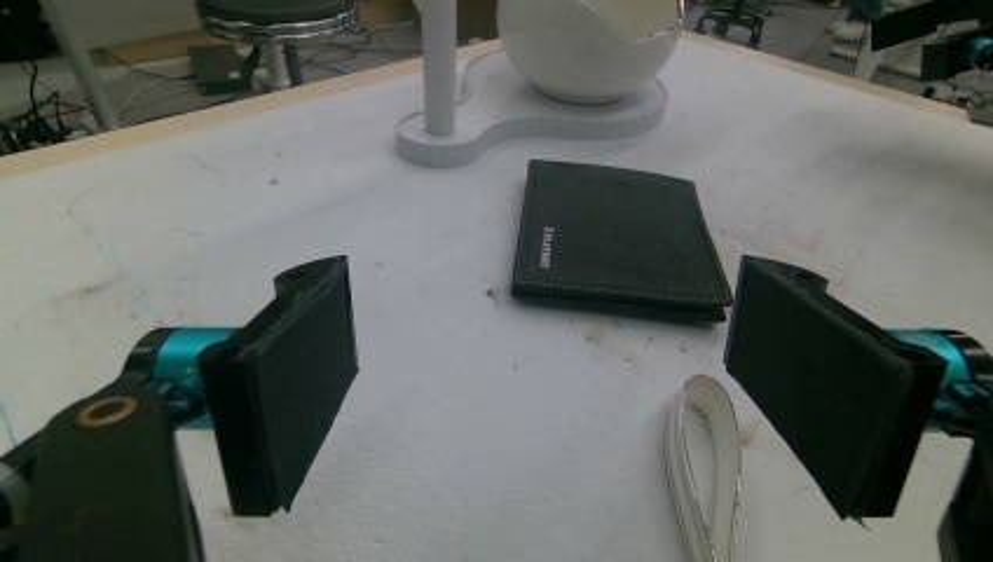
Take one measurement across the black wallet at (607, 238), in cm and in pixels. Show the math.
Actual span ≈ 9.9 cm
Edge pixels: (520, 227), (718, 254)
Span in pixels = √((718 − 520)² + (254 − 227)²) = 200 px
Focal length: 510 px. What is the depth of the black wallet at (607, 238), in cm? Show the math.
Depth = focal length × actual span / span in pixels = 510 × 9.9 / 200 = 25.2 cm
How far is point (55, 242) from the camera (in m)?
0.247
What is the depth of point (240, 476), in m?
0.072
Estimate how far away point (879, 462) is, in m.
0.070
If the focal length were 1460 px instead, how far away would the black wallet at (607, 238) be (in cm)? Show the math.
Depth = focal length × actual span / span in pixels = 1460 × 9.9 / 200 = 72.3 cm
